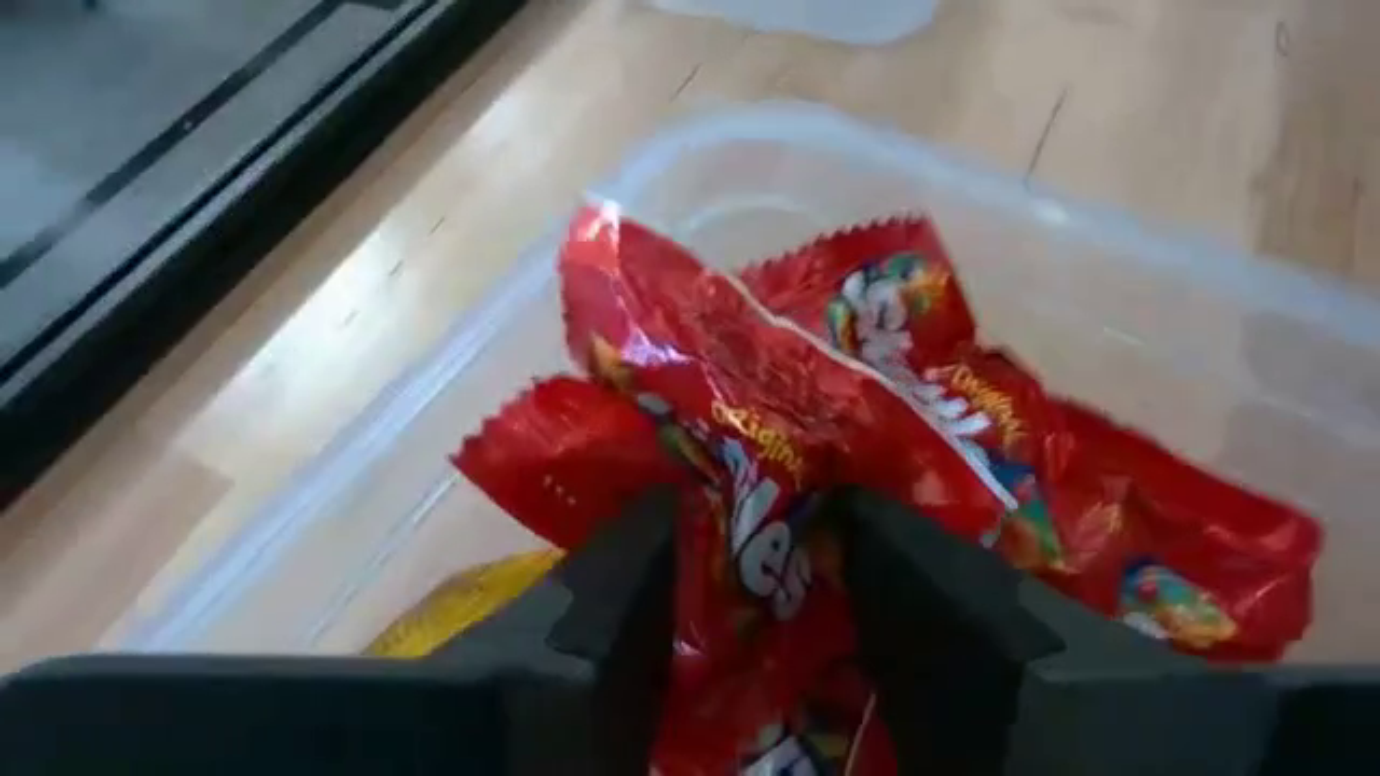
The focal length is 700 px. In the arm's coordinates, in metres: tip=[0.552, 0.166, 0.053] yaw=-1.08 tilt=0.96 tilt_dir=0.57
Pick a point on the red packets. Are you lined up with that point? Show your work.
Red packets: pixel (798, 410)
Spot straight below the gripper: (760, 515)
Offset right in the picture: about 0.006 m
Offset up in the picture: about 0.007 m
Picture right, in the arm's axes = (cos(yaw), sin(yaw)) = (cos(-1.08), sin(-1.08)) = (0.471, -0.882)
Picture up, in the arm's axes = (-sin(yaw), cos(yaw)) = (0.882, 0.471)
Move = offset right * picture right + offset up * picture up = 0.006 * (0.471, -0.882) + 0.007 * (0.882, 0.471) = (0.009, -0.002) m
Goal = tip + move = (0.552, 0.166) + (0.009, -0.002) = (0.561, 0.164) m
Distance to move = sqrt(0.009^2 + (-0.002)^2) = 0.009 m
Lined up (within 0.02 m)? 0.009 < 0.02, so yes
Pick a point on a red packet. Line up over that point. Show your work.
Red packet: pixel (742, 421)
Spot straight below the gripper: (760, 515)
Offset right in the picture: about -0.001 m
Offset up in the picture: about 0.004 m
Picture right, in the arm's axes = (cos(yaw), sin(yaw)) = (cos(-1.08), sin(-1.08)) = (0.471, -0.882)
Picture up, in the arm's axes = (-sin(yaw), cos(yaw)) = (0.882, 0.471)
Move = offset right * picture right + offset up * picture up = -0.001 * (0.471, -0.882) + 0.004 * (0.882, 0.471) = (0.003, 0.003) m
Goal = tip + move = (0.552, 0.166) + (0.003, 0.003) = (0.555, 0.169) m
Distance to move = sqrt(0.003^2 + 0.003^2) = 0.004 m
Already lined up (within 0.02 m)? 0.004 < 0.02, so yes
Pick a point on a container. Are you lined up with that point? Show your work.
Container: pixel (1208, 281)
Spot straight below the gripper: (760, 515)
Offset right in the picture: about 0.119 m
Offset up in the picture: about 0.080 m
Picture right, in the arm's axes = (cos(yaw), sin(yaw)) = (cos(-1.08), sin(-1.08)) = (0.471, -0.882)
Picture up, in the arm's axes = (-sin(yaw), cos(yaw)) = (0.882, 0.471)
Move = offset right * picture right + offset up * picture up = 0.119 * (0.471, -0.882) + 0.080 * (0.882, 0.471) = (0.127, -0.067) m
Goal = tip + move = (0.552, 0.166) + (0.127, -0.067) = (0.679, 0.099) m
Distance to move = sqrt(0.127^2 + (-0.067)^2) = 0.144 m
Lined up (within 0.02 m)? 0.144 >= 0.02, so no
